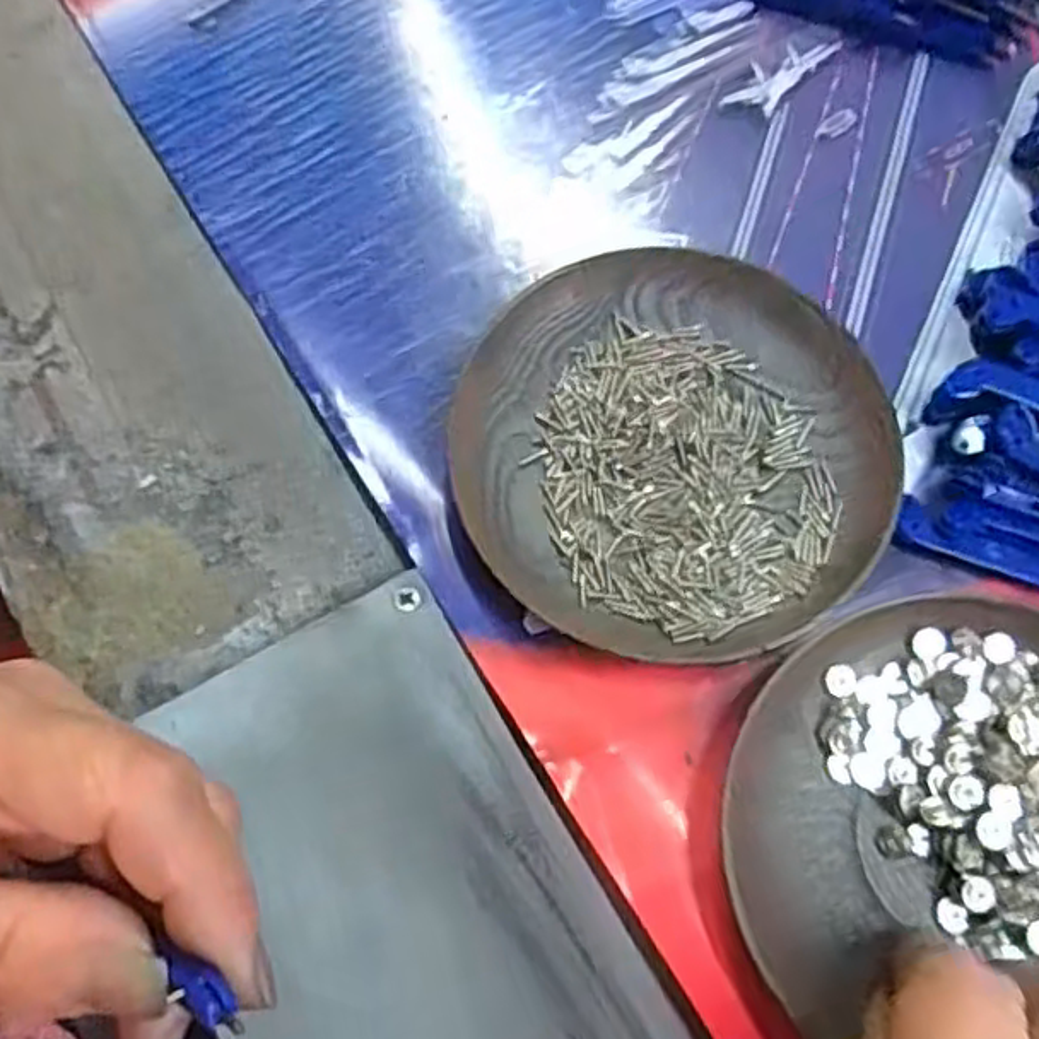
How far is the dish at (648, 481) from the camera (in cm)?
27.4
